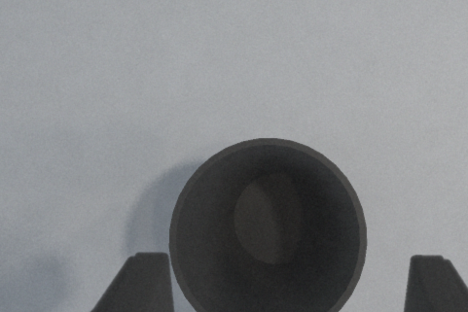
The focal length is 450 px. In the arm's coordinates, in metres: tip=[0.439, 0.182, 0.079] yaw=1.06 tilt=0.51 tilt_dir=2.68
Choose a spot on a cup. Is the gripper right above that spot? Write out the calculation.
Cup: at (268, 239)
Where the gripper would land: (297, 222)
Offset right in the picture: about -0.017 m
Offset up in the picture: about -0.010 m
Picture right, in the arm's axes = (cos(yaw), sin(yaw)) = (cos(1.06), sin(1.06)) = (0.489, 0.872)
Picture up, in the arm's axes = (-sin(yaw), cos(yaw)) = (-0.872, 0.489)
Move = offset right * picture right + offset up * picture up = -0.017 * (0.489, 0.872) + (-0.010) * (-0.872, 0.489) = (0.000, -0.020) m
Target = tip + move = (0.439, 0.182) + (0.000, -0.020) = (0.439, 0.162) m
Length of the move = sqrt(0.000^2 + (-0.020)^2) = 0.02000 m
Lined up (within 0.02 m)? 0.02000 >= 0.02, so no
